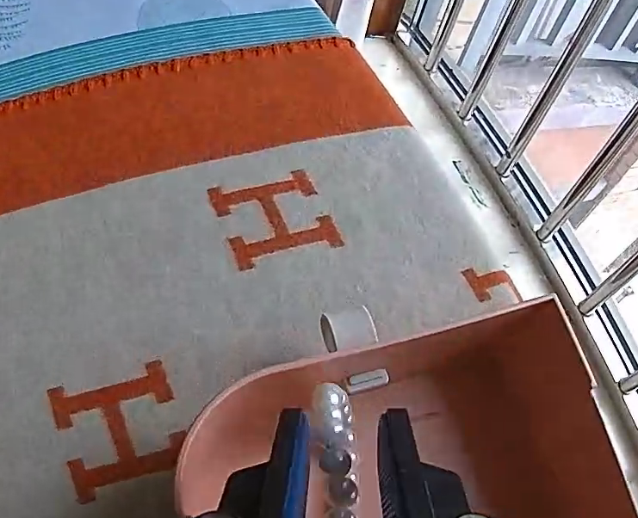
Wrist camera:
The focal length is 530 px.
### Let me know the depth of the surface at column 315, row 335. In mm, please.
About 200 millimetres from the camera.

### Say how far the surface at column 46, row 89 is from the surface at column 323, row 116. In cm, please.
The distance is about 15.3 centimetres.

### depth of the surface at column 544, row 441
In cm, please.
Roughly 17.2 centimetres from the viewpoint.

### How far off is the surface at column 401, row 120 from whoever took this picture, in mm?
The depth is 270 millimetres.

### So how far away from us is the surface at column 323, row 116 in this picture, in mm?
Roughly 261 millimetres from the viewpoint.

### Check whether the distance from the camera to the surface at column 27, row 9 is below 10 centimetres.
No

